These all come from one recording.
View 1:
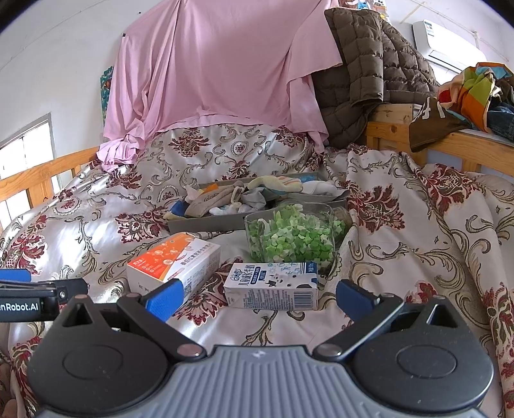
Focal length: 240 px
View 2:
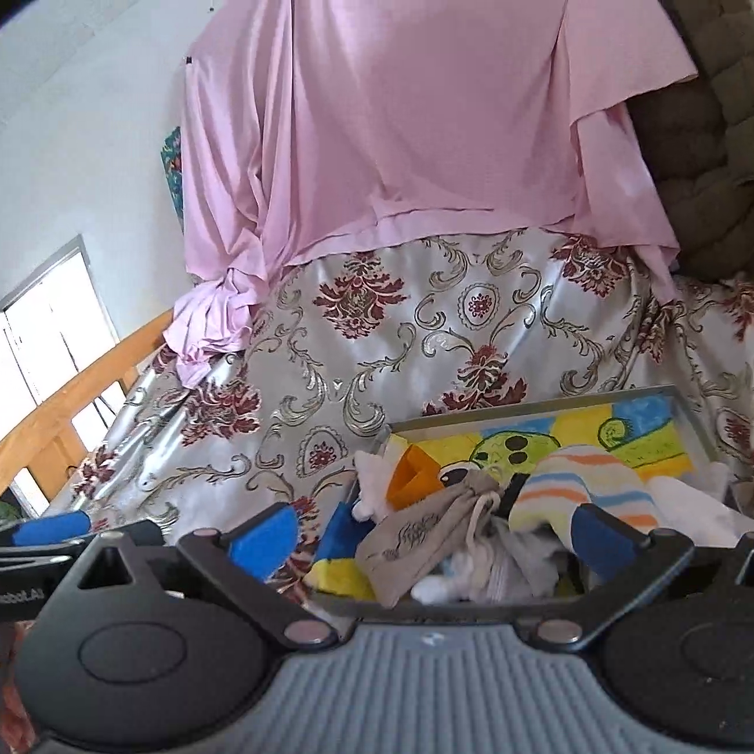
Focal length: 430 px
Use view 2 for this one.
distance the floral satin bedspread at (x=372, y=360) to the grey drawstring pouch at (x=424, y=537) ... 0.32 m
